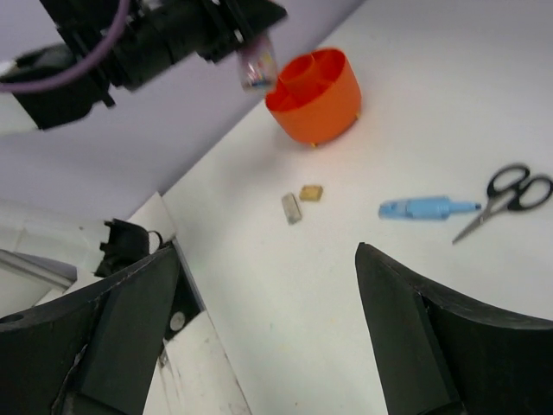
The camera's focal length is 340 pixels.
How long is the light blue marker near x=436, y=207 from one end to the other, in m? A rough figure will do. About 0.11 meters.
